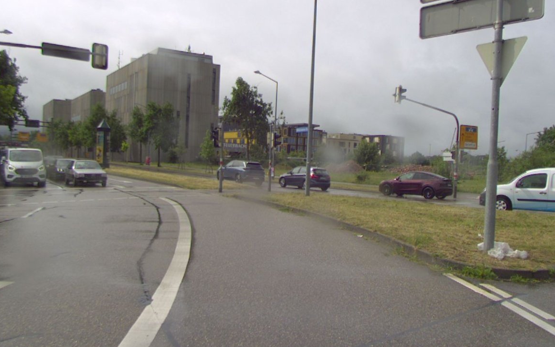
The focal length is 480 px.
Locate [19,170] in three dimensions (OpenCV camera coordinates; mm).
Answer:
(-13440, -159, 24454)

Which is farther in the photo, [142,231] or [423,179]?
[423,179]

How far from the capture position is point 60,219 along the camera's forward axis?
12164mm

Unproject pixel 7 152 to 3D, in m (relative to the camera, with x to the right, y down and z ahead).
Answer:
(-14.43, -1.05, 25.13)

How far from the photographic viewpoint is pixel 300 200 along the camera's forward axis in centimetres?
1668

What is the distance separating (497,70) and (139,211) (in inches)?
405

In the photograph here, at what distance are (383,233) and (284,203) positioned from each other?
6589 millimetres

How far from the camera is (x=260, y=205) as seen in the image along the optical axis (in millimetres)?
16679

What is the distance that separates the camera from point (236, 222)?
12.0m

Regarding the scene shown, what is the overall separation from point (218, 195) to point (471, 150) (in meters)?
19.4

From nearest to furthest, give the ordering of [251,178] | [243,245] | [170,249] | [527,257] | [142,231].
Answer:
[527,257]
[170,249]
[243,245]
[142,231]
[251,178]

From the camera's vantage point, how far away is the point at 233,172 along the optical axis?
33464mm

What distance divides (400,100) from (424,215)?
1511 cm

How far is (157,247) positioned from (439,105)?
83.3 feet

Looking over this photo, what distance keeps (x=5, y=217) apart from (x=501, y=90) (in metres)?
11.6

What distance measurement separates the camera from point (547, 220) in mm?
13370

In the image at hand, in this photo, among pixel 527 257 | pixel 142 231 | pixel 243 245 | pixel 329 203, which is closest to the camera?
pixel 527 257

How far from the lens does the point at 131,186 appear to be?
25089mm

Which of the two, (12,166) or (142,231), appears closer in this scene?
(142,231)

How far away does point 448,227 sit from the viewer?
10.6 m

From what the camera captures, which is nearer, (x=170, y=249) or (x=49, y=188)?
(x=170, y=249)

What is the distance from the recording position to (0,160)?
976 inches

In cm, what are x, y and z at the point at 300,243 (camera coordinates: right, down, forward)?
(43, 128, 902)
